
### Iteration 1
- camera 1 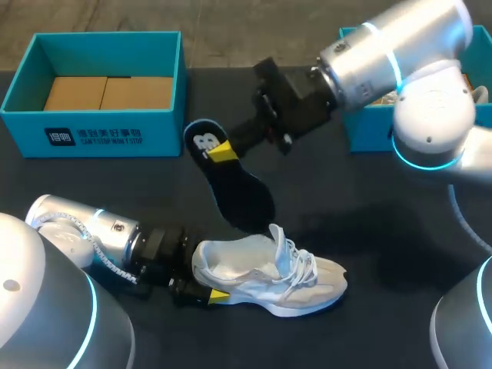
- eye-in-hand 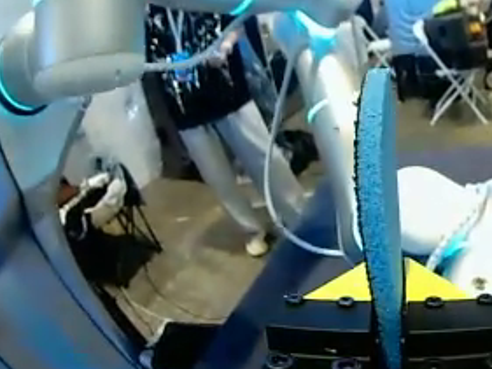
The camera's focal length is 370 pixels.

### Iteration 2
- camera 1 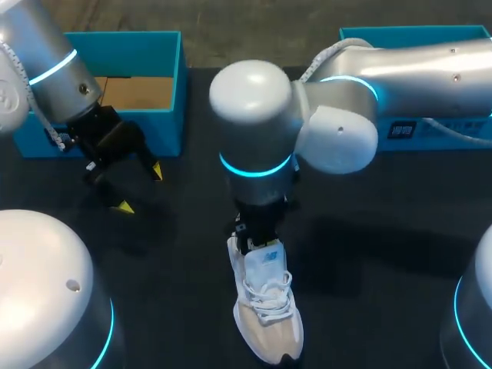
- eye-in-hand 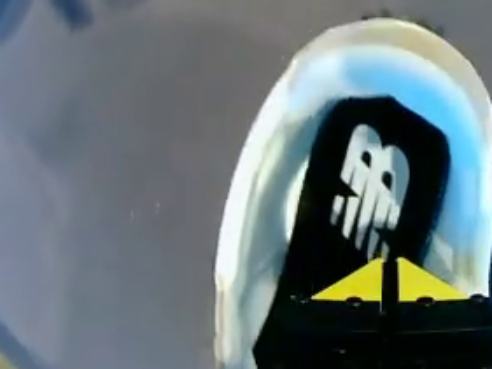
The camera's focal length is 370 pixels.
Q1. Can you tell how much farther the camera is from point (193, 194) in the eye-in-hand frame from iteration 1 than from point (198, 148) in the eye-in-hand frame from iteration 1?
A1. 3.6 feet more distance.

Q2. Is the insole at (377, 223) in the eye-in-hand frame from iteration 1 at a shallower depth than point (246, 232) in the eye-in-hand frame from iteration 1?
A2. Yes.

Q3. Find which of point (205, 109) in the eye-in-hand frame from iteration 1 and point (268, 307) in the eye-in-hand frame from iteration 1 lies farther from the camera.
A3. That's point (205, 109) in the eye-in-hand frame from iteration 1.

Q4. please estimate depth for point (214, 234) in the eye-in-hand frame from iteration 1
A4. It's about 7.5 feet away.

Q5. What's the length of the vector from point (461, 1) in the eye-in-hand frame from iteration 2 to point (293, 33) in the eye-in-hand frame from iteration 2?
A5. approx 0.3 feet

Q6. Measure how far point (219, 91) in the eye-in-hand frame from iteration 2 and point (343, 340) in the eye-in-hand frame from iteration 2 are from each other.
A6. That's roughly 0.5 feet.

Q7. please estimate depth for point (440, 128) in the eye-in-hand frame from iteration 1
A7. Estimated at 8.3 feet.

